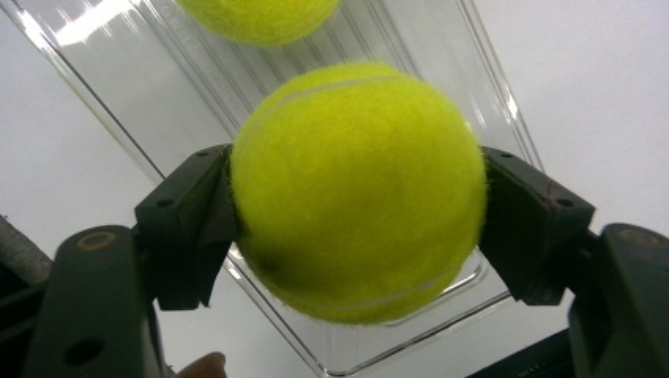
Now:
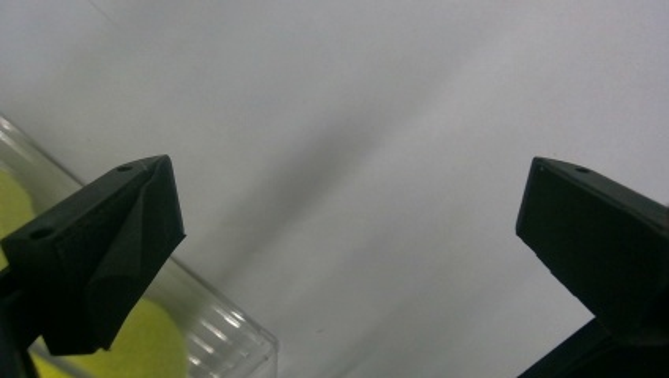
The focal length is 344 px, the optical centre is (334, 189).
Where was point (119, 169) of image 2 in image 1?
on the gripper
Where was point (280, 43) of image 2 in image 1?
out of view
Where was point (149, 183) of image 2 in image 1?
on the gripper
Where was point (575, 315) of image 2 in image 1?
out of view
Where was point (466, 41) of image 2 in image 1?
out of view
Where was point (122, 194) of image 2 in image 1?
on the gripper
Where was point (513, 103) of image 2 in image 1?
out of view
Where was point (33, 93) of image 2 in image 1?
out of view
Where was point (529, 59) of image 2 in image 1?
out of view
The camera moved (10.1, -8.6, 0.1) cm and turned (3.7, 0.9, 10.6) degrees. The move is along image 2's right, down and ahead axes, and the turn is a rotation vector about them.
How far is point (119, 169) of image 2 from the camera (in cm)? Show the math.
Match in image 1: it moves with the camera, so can't triangulate
Depth ≈ 7.7 cm
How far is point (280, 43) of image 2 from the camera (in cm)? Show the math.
Match in image 1: out of view, so can't triangulate
Depth ≈ 14.2 cm
